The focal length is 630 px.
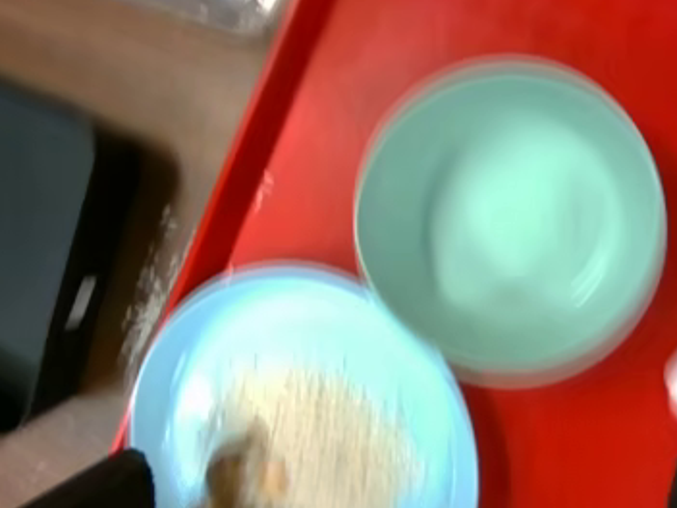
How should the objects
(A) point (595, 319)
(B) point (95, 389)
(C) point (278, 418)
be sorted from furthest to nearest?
(B) point (95, 389)
(C) point (278, 418)
(A) point (595, 319)

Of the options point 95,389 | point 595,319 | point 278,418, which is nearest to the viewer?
point 595,319

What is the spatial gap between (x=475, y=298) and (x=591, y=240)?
2.27 inches

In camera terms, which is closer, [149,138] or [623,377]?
[623,377]

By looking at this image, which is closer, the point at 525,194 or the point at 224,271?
the point at 525,194

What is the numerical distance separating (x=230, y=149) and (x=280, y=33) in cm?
6.2

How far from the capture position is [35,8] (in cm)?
38.0

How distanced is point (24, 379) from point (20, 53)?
0.193 m

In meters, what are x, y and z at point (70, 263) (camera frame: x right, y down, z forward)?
(-0.136, 0.005, 0.339)

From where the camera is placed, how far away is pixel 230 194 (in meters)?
0.330

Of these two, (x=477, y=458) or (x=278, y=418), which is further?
(x=278, y=418)

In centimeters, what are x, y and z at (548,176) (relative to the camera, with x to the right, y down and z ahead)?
(9.5, -3.5, 27.2)

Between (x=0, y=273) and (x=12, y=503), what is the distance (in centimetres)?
14.2

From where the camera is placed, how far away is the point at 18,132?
390 mm

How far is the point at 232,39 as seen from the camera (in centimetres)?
33.2

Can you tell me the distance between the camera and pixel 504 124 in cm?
27.4

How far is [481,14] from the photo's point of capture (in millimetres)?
283

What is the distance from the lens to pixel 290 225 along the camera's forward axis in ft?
1.066

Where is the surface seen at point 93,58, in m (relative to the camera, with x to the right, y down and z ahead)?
(-0.135, -0.109, 0.366)

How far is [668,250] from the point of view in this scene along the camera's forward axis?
25.7cm

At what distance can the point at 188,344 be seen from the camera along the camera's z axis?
0.343 meters

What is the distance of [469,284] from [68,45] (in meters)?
0.265

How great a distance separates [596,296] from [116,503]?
22.5 centimetres
